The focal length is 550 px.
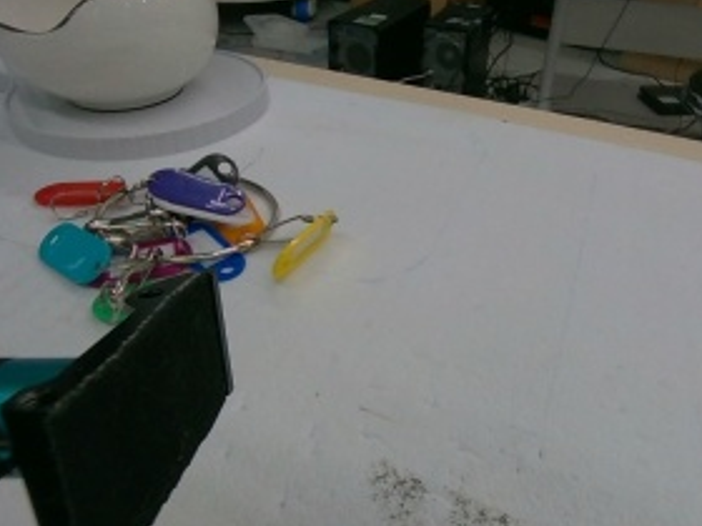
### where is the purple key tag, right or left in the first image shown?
left

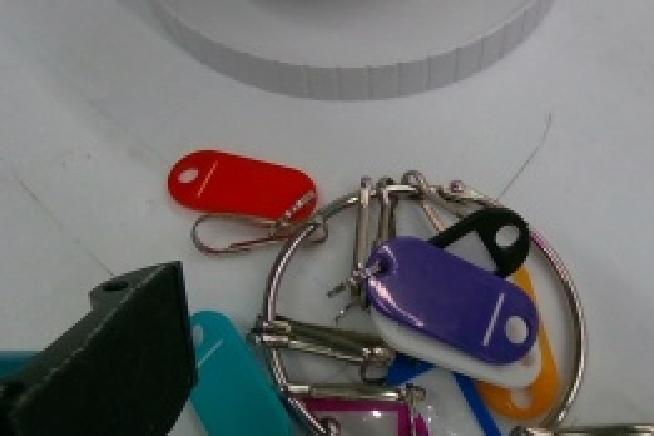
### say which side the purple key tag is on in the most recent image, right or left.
right

